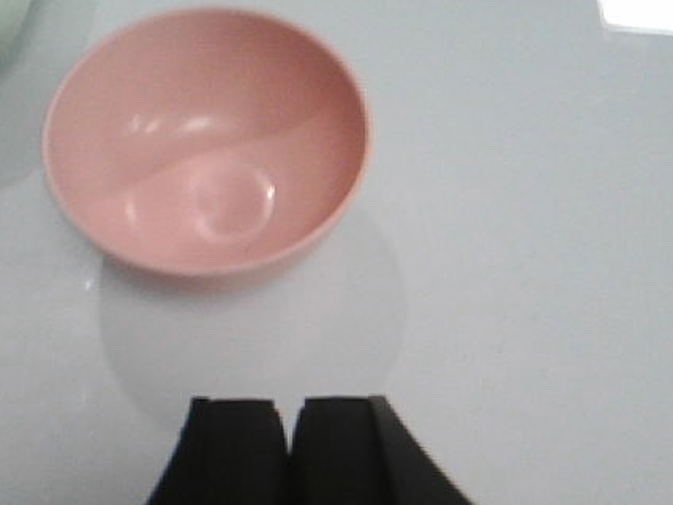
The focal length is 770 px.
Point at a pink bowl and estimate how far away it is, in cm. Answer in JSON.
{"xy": [207, 131], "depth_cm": 37.9}
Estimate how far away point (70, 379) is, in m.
0.33
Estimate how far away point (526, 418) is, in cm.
32.1
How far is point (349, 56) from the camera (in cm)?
42.3
